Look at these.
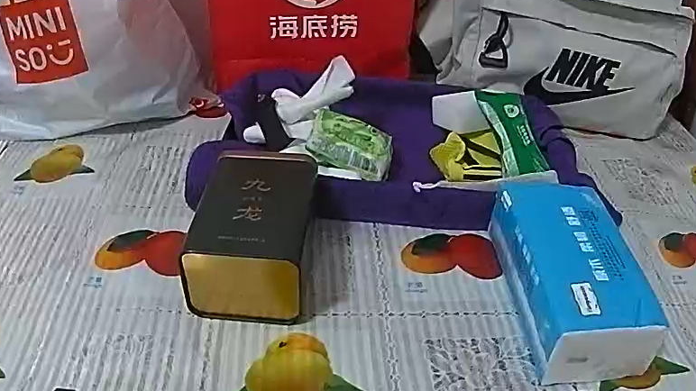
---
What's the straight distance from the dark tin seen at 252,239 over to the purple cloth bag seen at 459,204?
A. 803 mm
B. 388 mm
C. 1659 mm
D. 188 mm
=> D. 188 mm
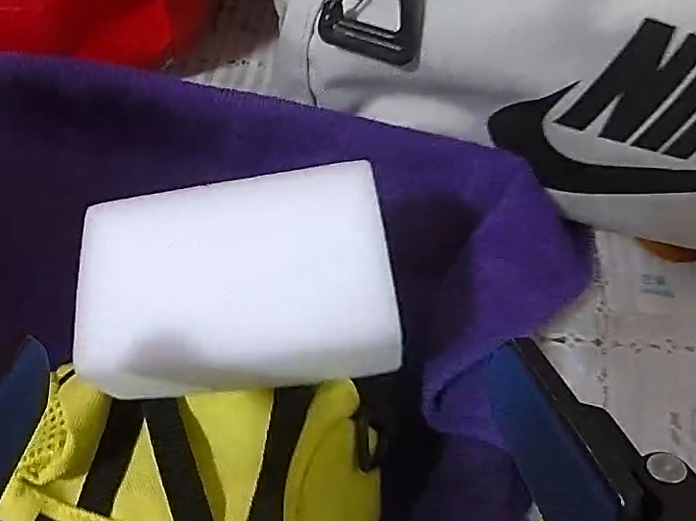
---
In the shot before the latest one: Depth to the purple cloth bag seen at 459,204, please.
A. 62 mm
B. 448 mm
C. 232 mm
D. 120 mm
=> B. 448 mm
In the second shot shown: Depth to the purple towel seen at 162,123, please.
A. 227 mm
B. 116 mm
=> A. 227 mm
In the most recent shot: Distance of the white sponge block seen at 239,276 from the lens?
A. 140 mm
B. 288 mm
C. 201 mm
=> A. 140 mm
